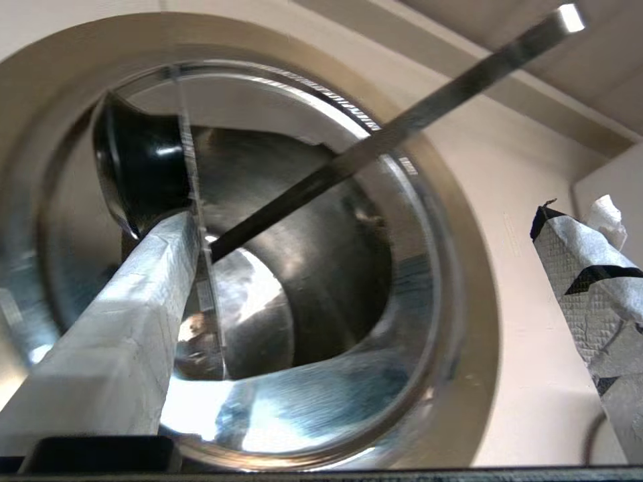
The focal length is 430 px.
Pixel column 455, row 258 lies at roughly 26cm from the camera.
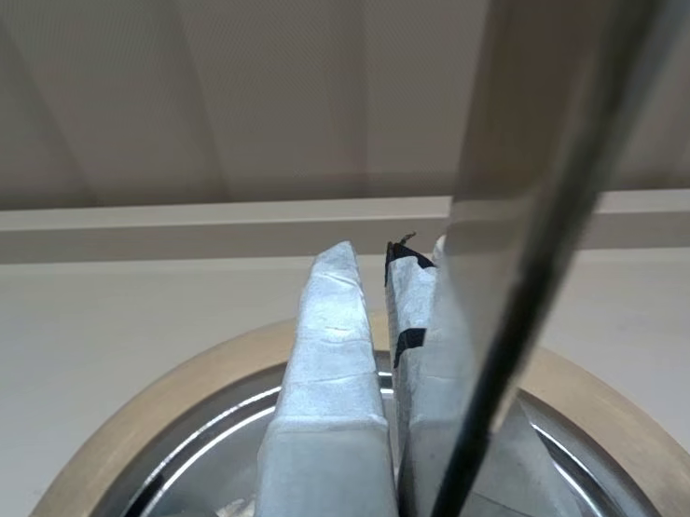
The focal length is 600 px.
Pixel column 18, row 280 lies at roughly 30cm from the camera.
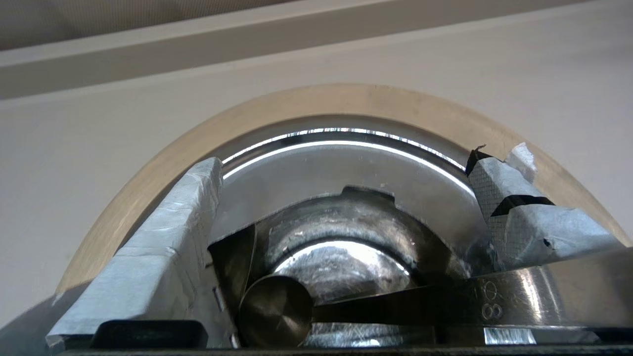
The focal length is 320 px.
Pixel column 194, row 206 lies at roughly 9cm from the camera.
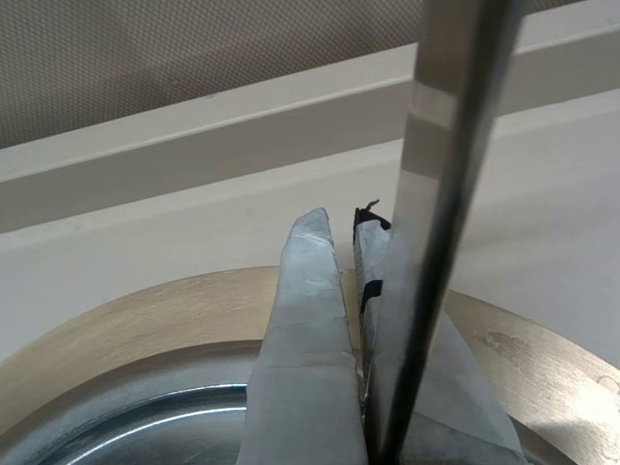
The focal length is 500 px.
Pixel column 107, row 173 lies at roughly 16cm from the camera.
